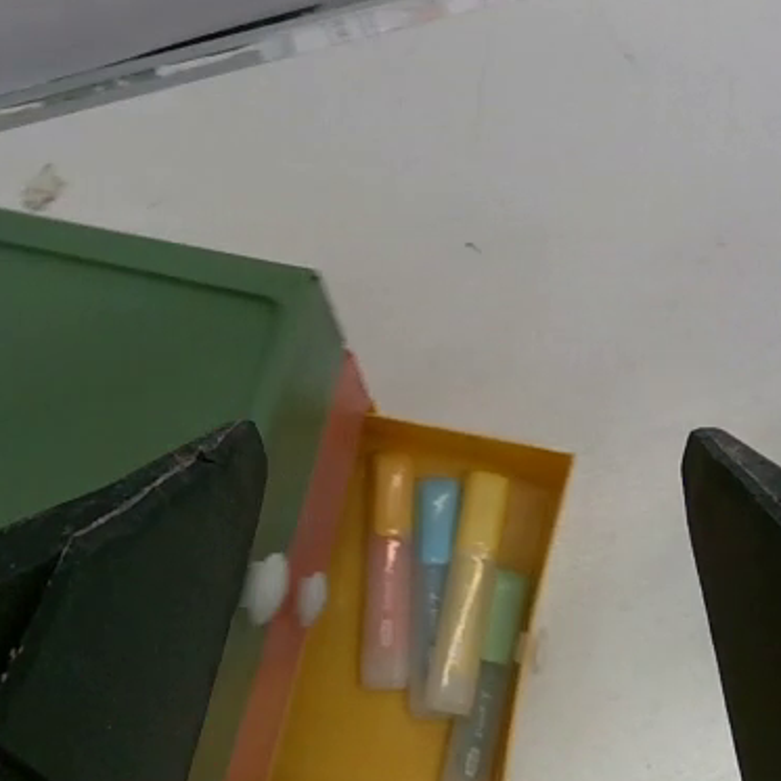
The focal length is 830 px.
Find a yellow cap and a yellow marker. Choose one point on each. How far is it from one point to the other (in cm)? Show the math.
Yellow cap: pixel (484, 488), depth ≈ 42.4 cm
Yellow marker: pixel (453, 679), depth ≈ 39.3 cm
Difference in the image plane ≈ 8.8 cm
Depth difference = 42.4 - 39.3 = 3.1 cm
Straight-line distance = √(difference in the image plane² + depth difference²) = √(8.8² + 3.1²) = 9.3 cm
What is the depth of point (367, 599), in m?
0.411
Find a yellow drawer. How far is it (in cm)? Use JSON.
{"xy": [359, 763], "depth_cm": 39.6}
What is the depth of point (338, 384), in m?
0.305
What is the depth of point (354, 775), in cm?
39.5
